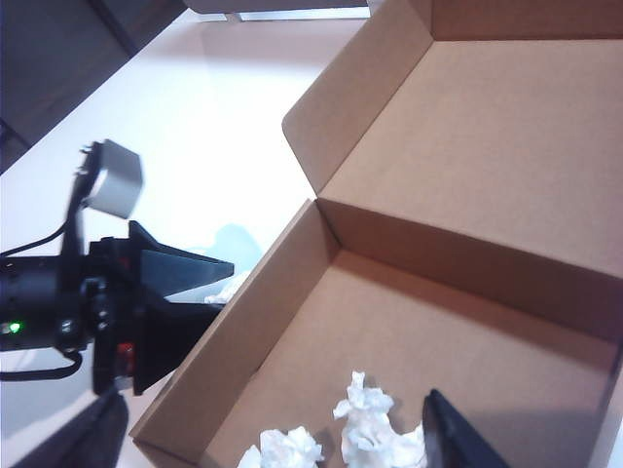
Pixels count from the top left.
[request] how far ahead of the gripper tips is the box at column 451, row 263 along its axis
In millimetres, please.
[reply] 163
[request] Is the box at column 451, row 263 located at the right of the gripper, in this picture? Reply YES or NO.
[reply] YES
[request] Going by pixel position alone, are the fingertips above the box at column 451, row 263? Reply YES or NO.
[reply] NO
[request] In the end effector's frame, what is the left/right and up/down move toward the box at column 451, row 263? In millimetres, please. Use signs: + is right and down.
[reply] (88, 78)
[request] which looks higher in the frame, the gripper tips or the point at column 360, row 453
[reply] the gripper tips
